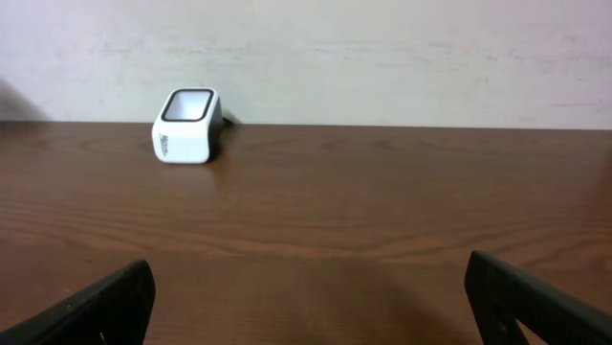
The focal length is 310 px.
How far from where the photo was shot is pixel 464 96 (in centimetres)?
55.8

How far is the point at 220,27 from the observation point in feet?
1.74

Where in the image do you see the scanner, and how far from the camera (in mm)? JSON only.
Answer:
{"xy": [186, 125], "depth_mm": 462}

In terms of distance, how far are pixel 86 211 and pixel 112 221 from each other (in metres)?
0.05

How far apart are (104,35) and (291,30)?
0.34 metres

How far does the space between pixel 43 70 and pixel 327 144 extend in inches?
22.53

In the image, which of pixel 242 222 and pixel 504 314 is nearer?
pixel 504 314

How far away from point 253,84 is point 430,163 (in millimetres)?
341

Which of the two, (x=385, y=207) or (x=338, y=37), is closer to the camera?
(x=385, y=207)

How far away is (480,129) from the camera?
584 millimetres

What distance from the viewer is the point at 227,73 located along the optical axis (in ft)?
1.88

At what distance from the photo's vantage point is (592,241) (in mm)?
332

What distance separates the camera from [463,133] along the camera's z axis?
568 millimetres

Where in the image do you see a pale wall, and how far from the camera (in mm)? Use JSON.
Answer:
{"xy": [382, 47], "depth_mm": 527}

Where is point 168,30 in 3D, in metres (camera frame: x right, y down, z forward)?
(-0.236, -0.248, 0.542)

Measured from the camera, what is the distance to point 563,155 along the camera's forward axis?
49.7cm

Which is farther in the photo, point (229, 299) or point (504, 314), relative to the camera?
point (229, 299)

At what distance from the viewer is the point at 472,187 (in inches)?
16.66

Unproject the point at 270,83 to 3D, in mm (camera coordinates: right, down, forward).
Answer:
(-61, -162, 576)
